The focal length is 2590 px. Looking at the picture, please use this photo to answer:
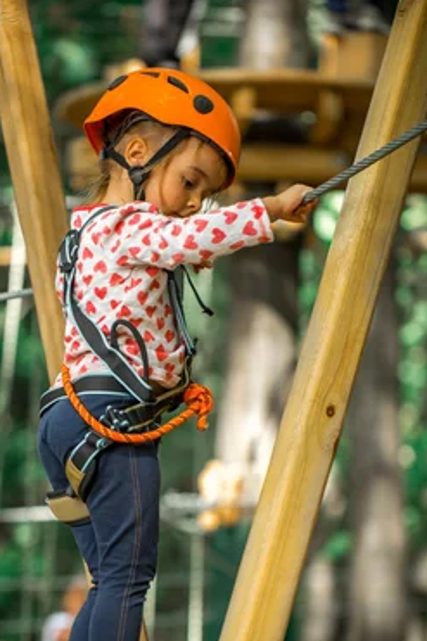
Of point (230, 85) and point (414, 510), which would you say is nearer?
point (230, 85)

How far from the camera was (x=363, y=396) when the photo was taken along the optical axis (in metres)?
15.3

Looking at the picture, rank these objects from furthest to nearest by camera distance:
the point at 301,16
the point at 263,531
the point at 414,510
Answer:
the point at 414,510 → the point at 301,16 → the point at 263,531

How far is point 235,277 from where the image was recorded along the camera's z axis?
40.2 ft

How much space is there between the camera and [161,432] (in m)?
5.06

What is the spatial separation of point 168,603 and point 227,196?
19579mm

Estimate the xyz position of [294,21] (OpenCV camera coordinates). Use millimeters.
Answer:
(384, -1413, 12274)

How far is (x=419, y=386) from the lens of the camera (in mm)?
30057

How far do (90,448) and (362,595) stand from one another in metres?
9.48

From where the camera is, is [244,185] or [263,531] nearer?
[263,531]

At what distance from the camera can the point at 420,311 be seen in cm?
2826

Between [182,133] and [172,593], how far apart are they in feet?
87.1

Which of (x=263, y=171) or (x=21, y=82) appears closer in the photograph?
(x=21, y=82)

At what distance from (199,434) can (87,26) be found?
7.40 metres

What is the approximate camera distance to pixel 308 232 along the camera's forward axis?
1249 centimetres

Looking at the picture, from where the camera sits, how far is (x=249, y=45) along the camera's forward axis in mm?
12220

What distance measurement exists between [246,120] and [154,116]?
5110 mm

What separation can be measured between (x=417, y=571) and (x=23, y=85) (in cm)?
1888

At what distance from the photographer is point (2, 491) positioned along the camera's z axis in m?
29.7

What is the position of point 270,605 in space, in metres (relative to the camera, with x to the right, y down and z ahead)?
(0.10, 0.50, 4.53)

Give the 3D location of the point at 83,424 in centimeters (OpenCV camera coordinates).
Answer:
(-25, 20, 501)

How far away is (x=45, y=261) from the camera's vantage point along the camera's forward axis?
5.86 m

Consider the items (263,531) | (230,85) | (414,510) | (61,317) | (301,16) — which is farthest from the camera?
(414,510)
